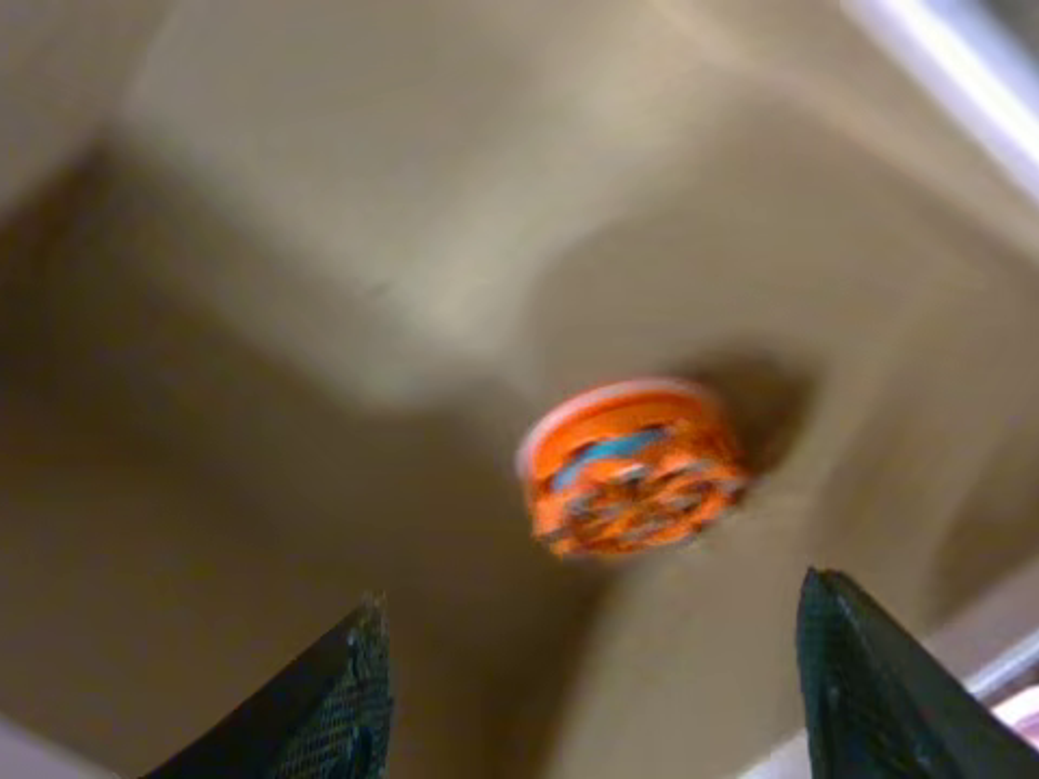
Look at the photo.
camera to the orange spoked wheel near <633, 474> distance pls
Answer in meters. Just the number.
0.163

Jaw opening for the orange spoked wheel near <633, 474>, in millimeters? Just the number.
53

